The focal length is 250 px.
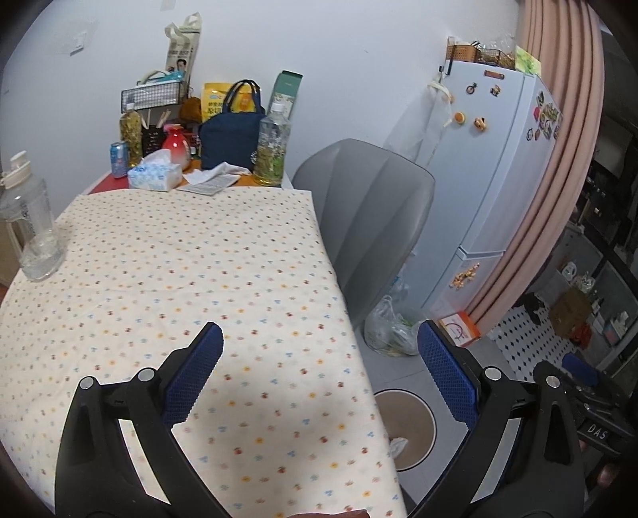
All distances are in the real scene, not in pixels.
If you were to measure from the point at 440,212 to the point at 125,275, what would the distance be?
3.918 feet

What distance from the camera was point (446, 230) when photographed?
1038mm

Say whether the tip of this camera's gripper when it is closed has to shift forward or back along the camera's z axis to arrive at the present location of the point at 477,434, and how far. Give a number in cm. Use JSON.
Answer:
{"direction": "back", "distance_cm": 9.0}

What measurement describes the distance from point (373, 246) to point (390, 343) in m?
0.636

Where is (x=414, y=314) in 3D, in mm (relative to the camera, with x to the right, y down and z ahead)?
(448, 277, 1069)

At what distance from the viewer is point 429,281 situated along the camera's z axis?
3.813ft

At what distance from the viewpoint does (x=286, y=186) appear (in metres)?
0.694

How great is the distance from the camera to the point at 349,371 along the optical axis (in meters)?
0.280

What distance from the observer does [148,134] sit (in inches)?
25.46

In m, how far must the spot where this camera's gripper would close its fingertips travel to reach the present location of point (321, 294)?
0.248

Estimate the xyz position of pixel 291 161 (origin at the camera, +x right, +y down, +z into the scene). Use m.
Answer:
(-0.125, -0.429, 1.064)

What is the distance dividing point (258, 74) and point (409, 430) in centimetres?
139.4

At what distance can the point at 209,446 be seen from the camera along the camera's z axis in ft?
0.557

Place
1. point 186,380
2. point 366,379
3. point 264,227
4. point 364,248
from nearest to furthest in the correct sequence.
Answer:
point 186,380
point 366,379
point 264,227
point 364,248

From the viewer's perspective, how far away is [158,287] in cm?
31.0

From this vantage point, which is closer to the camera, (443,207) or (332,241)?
(332,241)

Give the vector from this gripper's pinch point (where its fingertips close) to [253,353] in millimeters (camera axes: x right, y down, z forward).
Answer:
(-80, 84, 142)

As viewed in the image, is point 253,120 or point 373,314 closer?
point 253,120

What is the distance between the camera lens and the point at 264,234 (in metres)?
0.473

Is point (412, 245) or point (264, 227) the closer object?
point (264, 227)

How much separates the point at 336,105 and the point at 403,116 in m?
0.352

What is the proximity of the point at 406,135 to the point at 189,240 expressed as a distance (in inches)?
43.85

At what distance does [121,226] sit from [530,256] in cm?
163.7

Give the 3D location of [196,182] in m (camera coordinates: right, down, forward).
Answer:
(-0.340, -0.202, 0.600)

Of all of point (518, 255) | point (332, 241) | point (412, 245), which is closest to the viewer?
point (412, 245)

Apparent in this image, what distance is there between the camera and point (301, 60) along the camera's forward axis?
0.780m

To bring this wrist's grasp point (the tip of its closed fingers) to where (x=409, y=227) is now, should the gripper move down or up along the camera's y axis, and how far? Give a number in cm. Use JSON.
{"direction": "up", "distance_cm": 10.4}
